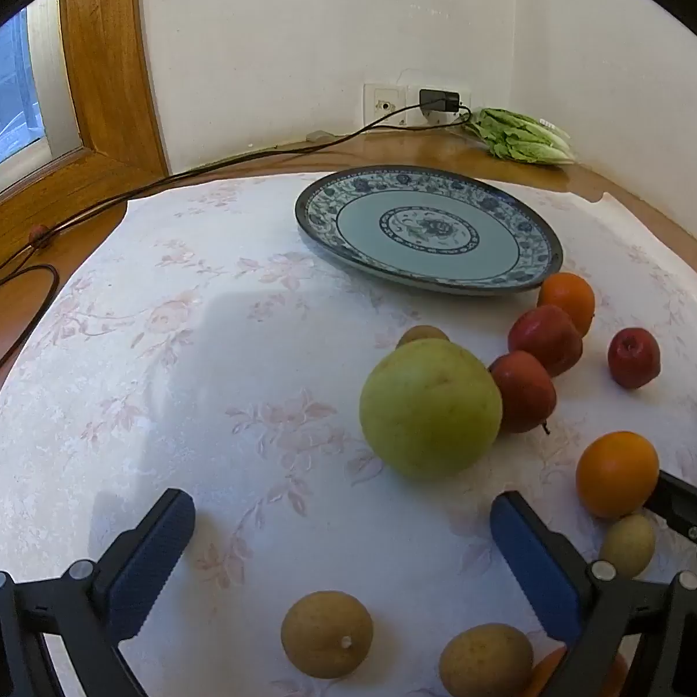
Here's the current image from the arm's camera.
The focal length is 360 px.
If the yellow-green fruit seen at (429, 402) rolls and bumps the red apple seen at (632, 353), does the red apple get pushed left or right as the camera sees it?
right
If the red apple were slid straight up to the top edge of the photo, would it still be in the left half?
no
